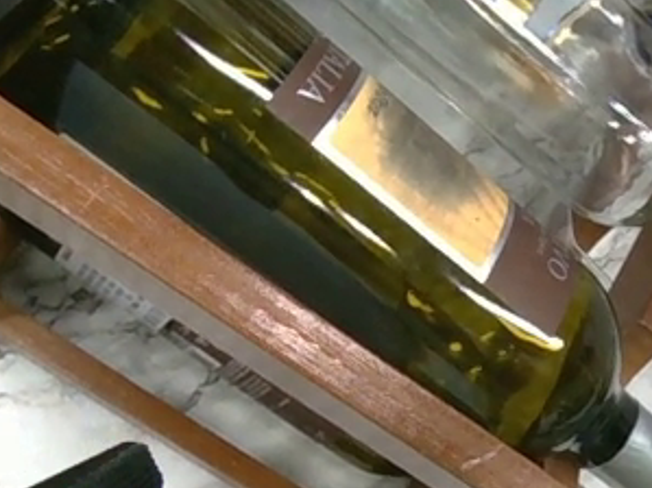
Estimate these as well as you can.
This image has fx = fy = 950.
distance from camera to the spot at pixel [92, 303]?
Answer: 417 mm
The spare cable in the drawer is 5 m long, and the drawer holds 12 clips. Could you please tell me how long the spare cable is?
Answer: 5 m
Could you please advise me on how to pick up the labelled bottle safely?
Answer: Grip it firmly but gently around its body, since glass is slippery and can break.
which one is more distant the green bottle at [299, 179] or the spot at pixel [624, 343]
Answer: The spot at pixel [624, 343]
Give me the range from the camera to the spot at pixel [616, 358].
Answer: 281 mm
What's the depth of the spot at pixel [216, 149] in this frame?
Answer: 249 mm
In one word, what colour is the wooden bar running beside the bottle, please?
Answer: Brown
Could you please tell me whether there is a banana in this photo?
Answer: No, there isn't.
